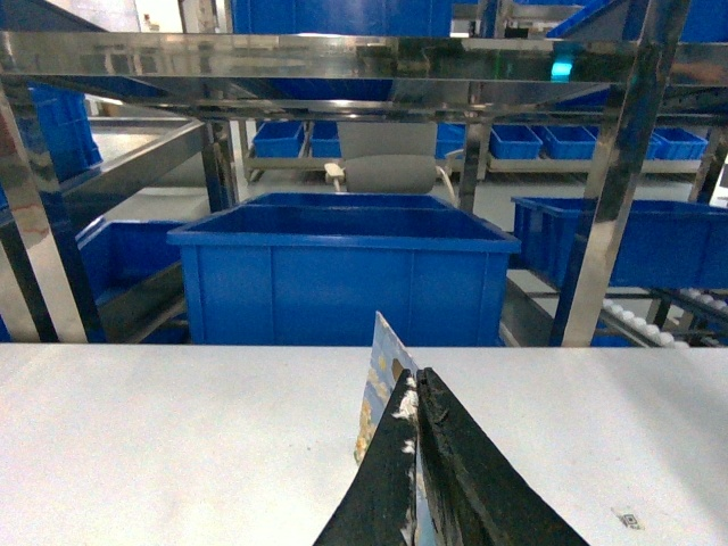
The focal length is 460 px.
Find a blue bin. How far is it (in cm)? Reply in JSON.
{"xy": [279, 275], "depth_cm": 61.4}
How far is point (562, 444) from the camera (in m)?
0.447
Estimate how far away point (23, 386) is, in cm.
50.1
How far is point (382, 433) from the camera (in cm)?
7.7
